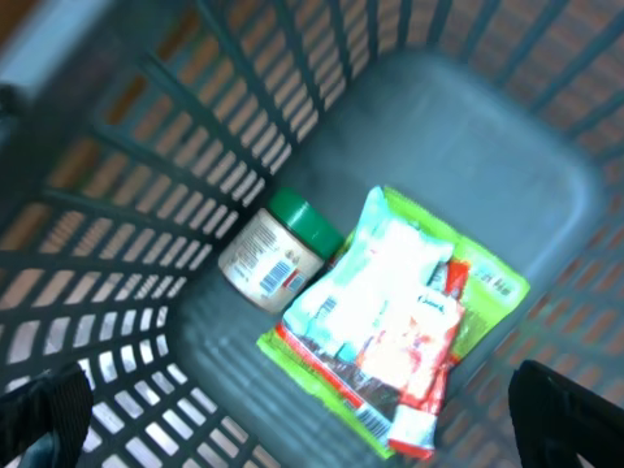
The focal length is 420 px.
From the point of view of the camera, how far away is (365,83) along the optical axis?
37.5 centimetres

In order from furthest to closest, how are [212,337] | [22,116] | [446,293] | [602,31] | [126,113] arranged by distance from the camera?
[212,337]
[446,293]
[602,31]
[126,113]
[22,116]

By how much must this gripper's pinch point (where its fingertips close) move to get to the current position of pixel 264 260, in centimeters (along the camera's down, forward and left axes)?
(-1.4, 21.7, 3.2)

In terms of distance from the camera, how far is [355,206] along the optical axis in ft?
1.22

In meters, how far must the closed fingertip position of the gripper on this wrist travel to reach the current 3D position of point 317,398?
0.29

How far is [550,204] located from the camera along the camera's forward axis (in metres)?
0.35

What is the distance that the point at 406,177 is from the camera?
372 millimetres

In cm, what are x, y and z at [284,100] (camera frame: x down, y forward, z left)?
(-8.6, 27.2, 1.8)

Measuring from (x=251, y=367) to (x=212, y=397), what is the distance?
42 millimetres

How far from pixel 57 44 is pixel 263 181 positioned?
220 millimetres

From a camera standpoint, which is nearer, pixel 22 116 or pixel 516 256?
pixel 22 116

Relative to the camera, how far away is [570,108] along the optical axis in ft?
1.02

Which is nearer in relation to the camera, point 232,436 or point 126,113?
point 126,113

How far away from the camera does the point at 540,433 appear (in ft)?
0.28

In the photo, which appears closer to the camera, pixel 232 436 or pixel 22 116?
pixel 22 116

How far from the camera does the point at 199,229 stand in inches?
11.92

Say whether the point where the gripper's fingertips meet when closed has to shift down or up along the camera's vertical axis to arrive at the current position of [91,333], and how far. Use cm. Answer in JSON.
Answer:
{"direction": "down", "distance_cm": 3.1}

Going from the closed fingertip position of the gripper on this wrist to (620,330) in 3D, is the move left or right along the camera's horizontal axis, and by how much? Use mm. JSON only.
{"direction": "right", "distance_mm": 176}

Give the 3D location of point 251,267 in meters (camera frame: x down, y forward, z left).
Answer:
(0.025, 0.314, 0.045)

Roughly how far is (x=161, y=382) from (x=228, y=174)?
179 millimetres

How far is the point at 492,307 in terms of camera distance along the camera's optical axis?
0.33 m

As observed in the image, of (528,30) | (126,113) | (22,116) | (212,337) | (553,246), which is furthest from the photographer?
(212,337)

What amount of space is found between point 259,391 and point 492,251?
234 millimetres

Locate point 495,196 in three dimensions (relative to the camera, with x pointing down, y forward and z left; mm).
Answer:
(-31, 362, -156)

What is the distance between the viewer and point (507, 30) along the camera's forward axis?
282 mm

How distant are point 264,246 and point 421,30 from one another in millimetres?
212

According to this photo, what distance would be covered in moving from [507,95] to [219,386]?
347 millimetres
